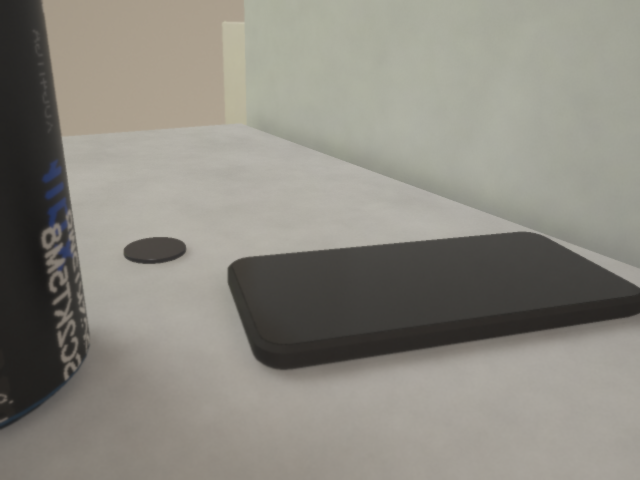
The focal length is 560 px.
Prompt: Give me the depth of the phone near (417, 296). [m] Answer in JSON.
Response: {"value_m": 0.186}

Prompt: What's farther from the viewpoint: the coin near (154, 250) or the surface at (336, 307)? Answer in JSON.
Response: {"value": "coin near (154, 250)"}

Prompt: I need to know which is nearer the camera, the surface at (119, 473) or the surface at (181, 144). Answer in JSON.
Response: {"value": "surface at (119, 473)"}

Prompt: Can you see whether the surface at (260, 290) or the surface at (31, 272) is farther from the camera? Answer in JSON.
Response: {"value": "surface at (260, 290)"}

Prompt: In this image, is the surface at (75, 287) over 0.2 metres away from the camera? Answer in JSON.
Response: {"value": false}

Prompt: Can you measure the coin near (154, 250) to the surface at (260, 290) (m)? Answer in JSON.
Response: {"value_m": 0.068}

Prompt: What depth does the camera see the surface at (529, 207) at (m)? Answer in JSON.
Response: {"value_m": 0.289}

